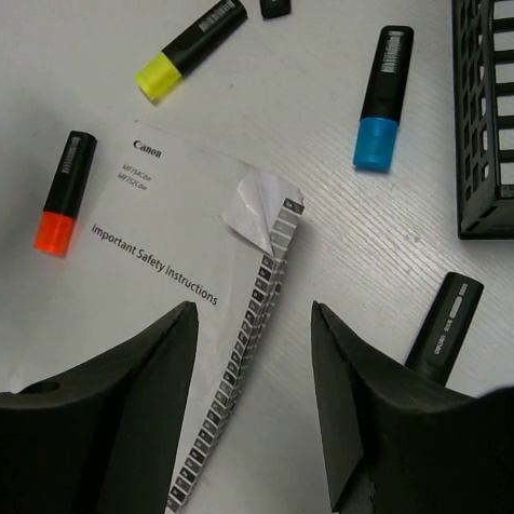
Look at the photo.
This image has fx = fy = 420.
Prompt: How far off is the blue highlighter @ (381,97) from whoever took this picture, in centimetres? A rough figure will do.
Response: The depth is 29 centimetres.

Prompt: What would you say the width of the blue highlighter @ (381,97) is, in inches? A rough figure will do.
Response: About 1 inch across.

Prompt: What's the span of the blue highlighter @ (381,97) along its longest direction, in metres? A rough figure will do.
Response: Best guess, 0.11 metres.

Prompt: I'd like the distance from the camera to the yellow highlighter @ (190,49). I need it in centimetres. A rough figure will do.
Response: That's 34 centimetres.

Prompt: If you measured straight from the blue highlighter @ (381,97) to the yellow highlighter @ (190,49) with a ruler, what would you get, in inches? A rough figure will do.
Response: I'd say 6 inches.

